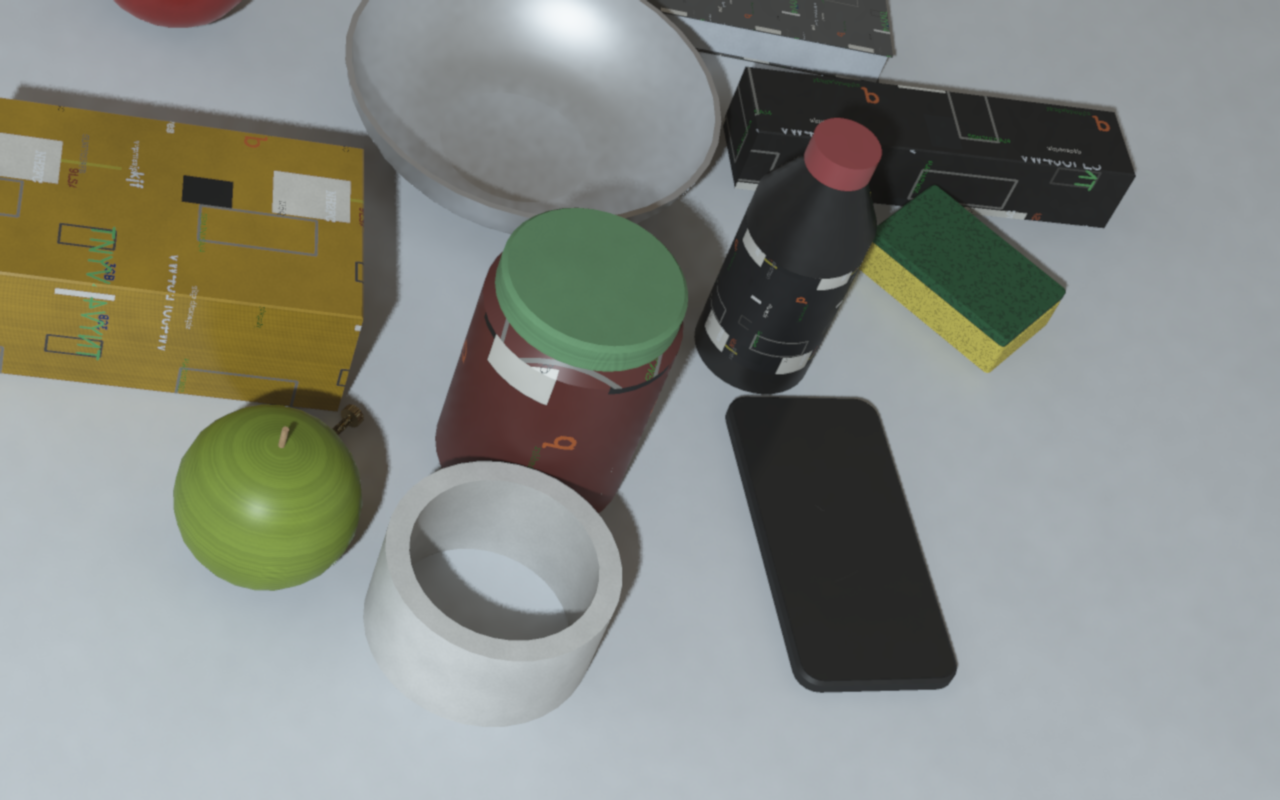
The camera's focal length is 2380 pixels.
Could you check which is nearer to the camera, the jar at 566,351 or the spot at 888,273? The jar at 566,351
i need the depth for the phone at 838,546 About 1029 mm
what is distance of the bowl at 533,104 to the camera About 1159 mm
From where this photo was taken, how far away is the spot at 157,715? About 898 mm
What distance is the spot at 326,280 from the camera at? About 973 mm
